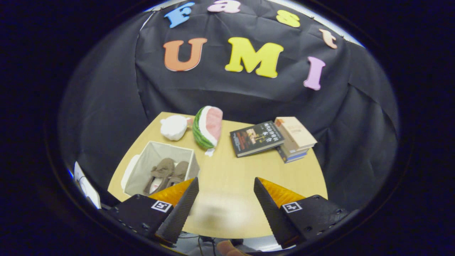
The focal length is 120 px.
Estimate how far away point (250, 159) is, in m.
0.561
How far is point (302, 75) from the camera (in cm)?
63.4
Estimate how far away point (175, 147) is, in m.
0.370
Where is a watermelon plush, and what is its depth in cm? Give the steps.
Location: (209, 116)
Opposite edges: (192, 125), (220, 128)
Span in pixels = √((220 − 192)² + (128 − 125)²) = 28 px
Actual span ≈ 14.8 cm
Depth = focal length × actual span / span in pixels = 120 × 14.8 / 28 = 63.4 cm
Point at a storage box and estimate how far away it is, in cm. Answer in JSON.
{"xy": [157, 151], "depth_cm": 40.3}
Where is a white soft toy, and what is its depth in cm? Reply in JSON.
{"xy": [174, 124], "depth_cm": 56.2}
